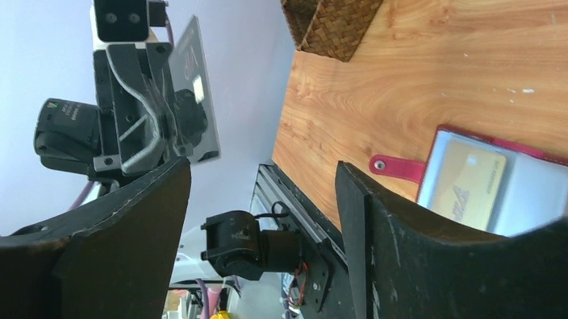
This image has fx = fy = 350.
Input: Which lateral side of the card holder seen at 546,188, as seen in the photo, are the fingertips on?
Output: left
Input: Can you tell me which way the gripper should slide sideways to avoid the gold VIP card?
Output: left
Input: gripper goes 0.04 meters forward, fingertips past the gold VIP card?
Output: nope
